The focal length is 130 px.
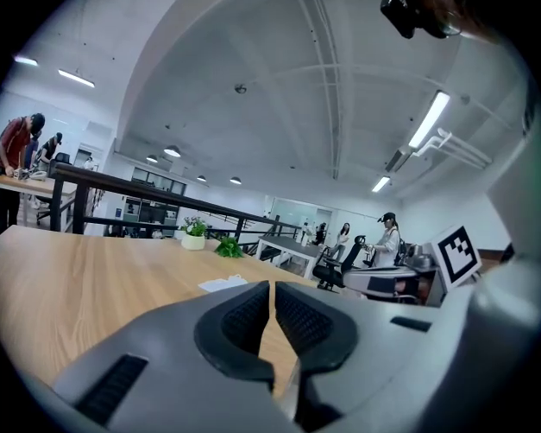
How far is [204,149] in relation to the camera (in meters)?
4.77

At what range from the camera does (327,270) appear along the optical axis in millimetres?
2129

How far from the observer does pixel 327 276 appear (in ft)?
6.56

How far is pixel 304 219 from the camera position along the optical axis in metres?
5.61

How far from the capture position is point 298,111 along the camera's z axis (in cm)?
251.0

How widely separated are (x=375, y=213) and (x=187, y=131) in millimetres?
7718

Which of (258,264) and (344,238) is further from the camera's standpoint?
(344,238)

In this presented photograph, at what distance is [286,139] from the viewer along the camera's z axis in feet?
11.78

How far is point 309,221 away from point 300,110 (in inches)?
164.49

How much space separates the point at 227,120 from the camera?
3142mm

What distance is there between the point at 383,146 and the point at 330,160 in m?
1.74

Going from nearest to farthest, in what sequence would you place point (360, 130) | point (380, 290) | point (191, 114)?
point (380, 290) < point (360, 130) < point (191, 114)

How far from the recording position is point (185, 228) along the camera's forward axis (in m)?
0.61

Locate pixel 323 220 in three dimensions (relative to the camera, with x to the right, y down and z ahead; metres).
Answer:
(2.234, 0.182, 5.320)

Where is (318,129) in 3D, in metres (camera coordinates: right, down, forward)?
(1.231, -2.228, 2.864)

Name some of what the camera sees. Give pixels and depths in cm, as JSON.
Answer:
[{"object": "wet-wipe pack", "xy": [223, 283], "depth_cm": 31.8}]

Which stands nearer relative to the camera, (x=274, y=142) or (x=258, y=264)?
(x=258, y=264)

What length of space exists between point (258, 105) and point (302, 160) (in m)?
2.50
